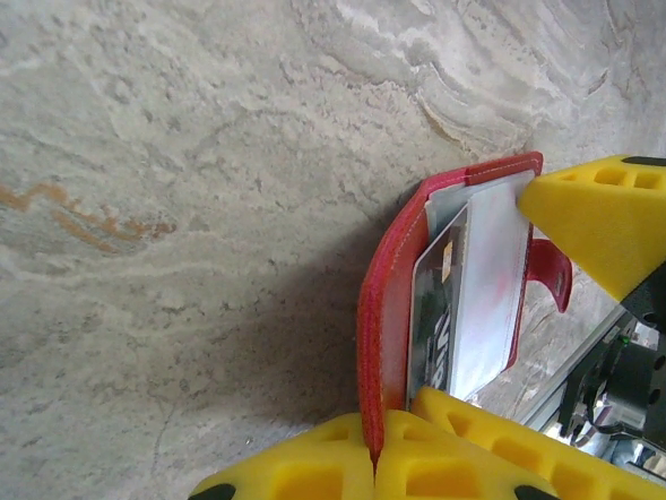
The move that takes the tool tip to the card holder @ (379, 305), in its own frame, is 0 cm right, 3 cm up and 0 cm forward.
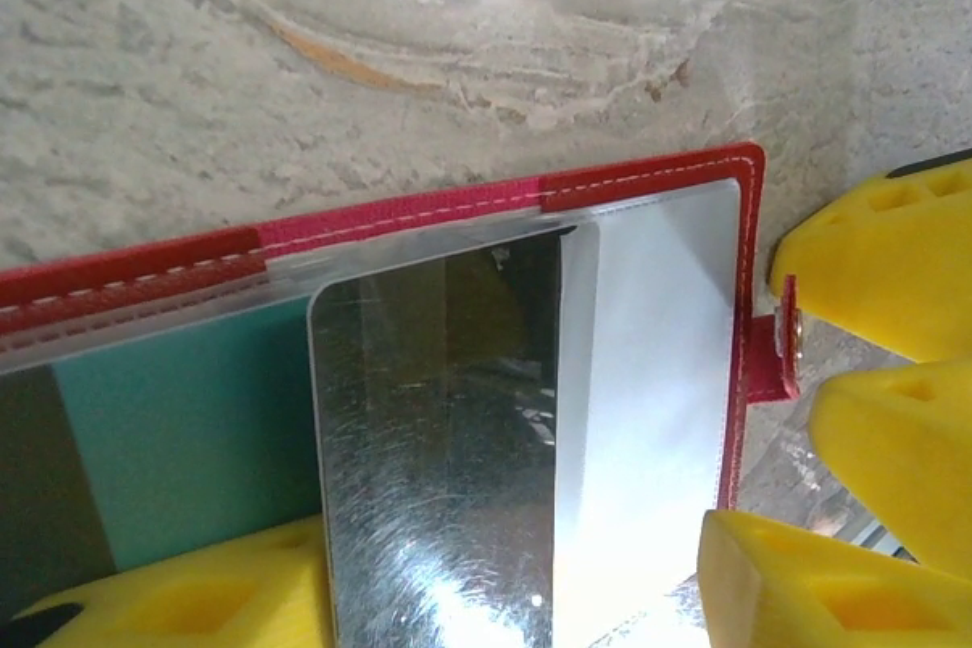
The move that takes the tool tip to the open card holder @ (405, 216), in its own frame, is 2 cm left, 4 cm up and 2 cm forward.
